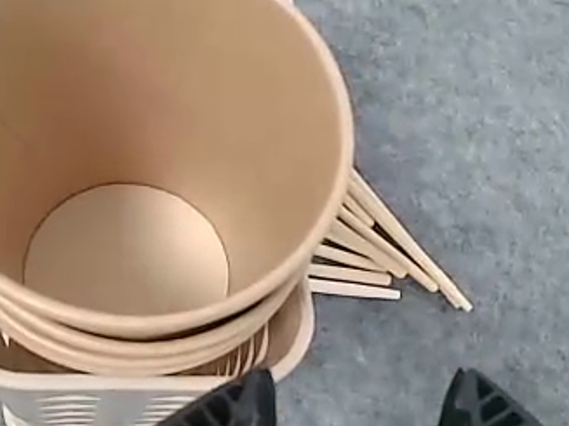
1. What depth would a depth sensor at the camera report for the spot at x=117, y=188?
A. 13.1cm
B. 23.1cm
C. 7.4cm
B. 23.1cm
2. Camera-to-spot at x=517, y=25 range?
A. 44.1cm
B. 84.8cm
C. 12.0cm
D. 23.0cm
A. 44.1cm
3. Tell me how much more distant the spot at x=548, y=399 is than the spot at x=108, y=155.
A. 14.3cm
B. 10.0cm
C. 20.4cm
D. 29.2cm
A. 14.3cm
4. Depth reading at the spot at x=543, y=392?
A. 11.4cm
B. 36.2cm
C. 20.3cm
B. 36.2cm
